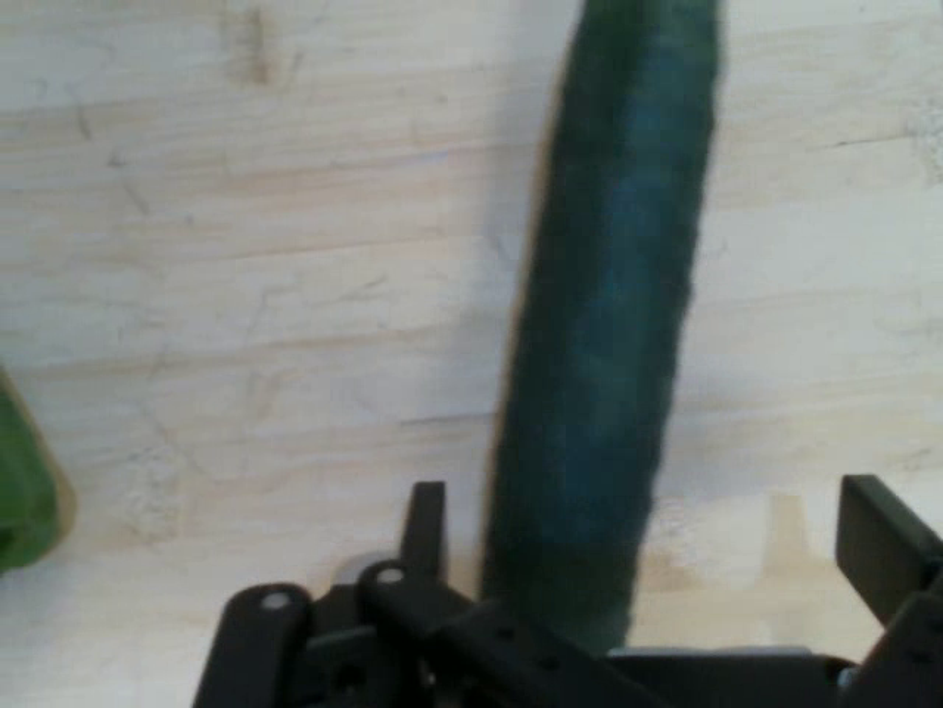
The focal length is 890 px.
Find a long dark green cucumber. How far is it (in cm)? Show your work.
Pixel: (607, 294)
Edge pixels: (523, 303), (680, 330)
Size in the image = √((680 − 523)² + (330 − 303)²) = 159 px
Real size ≈ 3.9 cm
Distance from the camera = focal length × real size / size in the image = 890 × 3.9 / 159 = 21.8 cm
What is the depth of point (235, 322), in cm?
22.7
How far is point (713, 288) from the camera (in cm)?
22.3
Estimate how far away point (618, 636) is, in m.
0.211
